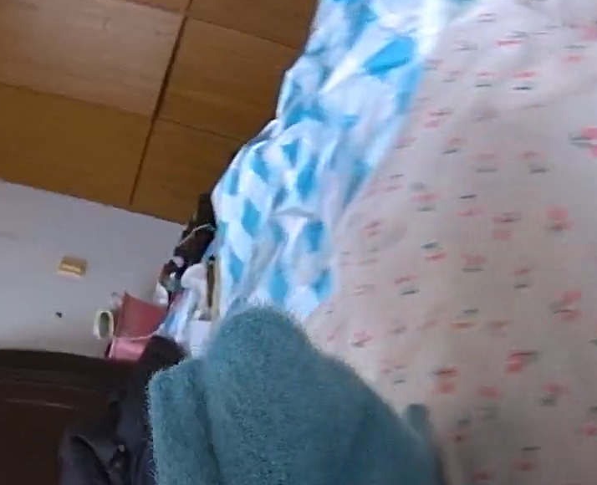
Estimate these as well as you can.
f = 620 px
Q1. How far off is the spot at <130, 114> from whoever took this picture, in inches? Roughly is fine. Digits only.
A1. 87

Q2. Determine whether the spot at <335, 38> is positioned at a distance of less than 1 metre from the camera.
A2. Yep

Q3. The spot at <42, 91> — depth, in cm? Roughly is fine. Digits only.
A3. 213

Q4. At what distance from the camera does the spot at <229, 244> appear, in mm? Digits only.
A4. 1154

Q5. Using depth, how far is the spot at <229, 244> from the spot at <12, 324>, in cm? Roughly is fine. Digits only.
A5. 97

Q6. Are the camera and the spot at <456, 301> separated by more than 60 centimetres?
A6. Nope

